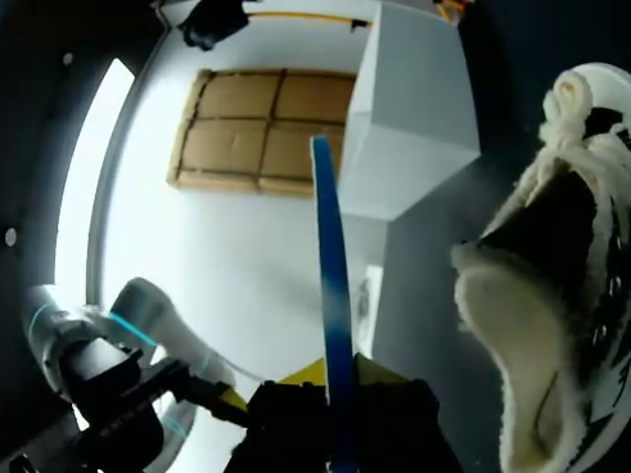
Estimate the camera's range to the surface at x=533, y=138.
~17.4 cm
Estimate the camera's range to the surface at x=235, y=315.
~146.3 cm
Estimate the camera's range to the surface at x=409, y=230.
~50.6 cm
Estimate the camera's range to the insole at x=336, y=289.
~8.5 cm
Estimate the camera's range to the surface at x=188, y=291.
~148.0 cm
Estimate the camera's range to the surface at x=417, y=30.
~30.8 cm
